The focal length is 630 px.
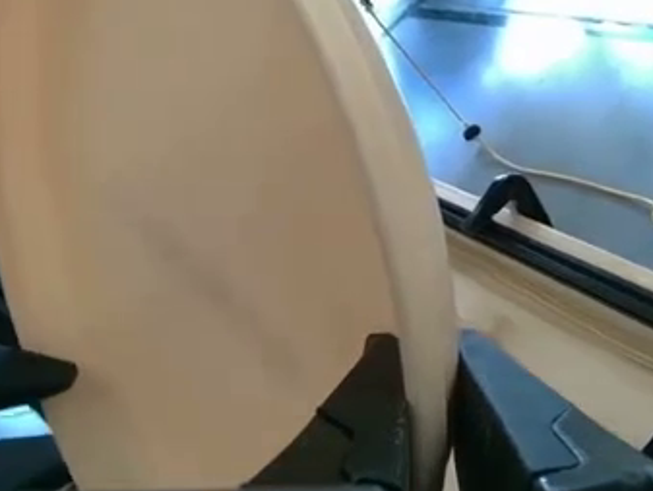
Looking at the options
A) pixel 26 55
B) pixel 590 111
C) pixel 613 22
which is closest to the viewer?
pixel 26 55

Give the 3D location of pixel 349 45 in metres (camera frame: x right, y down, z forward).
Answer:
(0.003, -0.026, 0.081)

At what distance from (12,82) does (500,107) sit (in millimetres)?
2372

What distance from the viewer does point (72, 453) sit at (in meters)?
0.208

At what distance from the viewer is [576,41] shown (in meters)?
2.396

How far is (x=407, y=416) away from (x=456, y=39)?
3132 millimetres

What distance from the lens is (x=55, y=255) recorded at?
0.219 metres

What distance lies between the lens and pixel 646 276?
19.09 inches

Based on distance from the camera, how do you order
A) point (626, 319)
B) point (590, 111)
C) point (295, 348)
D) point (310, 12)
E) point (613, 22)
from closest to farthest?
point (310, 12) < point (295, 348) < point (626, 319) < point (590, 111) < point (613, 22)

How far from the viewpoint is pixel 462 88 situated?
8.685 feet

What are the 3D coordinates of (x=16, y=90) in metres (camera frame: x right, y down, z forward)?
(-0.096, -0.048, 0.202)

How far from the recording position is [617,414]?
43.6 centimetres

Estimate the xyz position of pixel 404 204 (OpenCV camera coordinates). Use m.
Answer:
(0.010, -0.005, 0.081)

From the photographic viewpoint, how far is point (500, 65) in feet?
8.544

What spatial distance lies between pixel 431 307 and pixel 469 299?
0.524 meters

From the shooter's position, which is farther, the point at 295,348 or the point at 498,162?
the point at 498,162

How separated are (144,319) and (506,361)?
0.142m

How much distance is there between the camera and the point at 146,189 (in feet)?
0.632

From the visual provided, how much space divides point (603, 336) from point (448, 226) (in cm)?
22.6

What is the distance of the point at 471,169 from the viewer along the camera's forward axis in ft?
7.517

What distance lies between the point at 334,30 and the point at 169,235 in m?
0.121

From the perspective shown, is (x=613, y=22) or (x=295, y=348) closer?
(x=295, y=348)

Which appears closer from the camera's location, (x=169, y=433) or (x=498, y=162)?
(x=169, y=433)
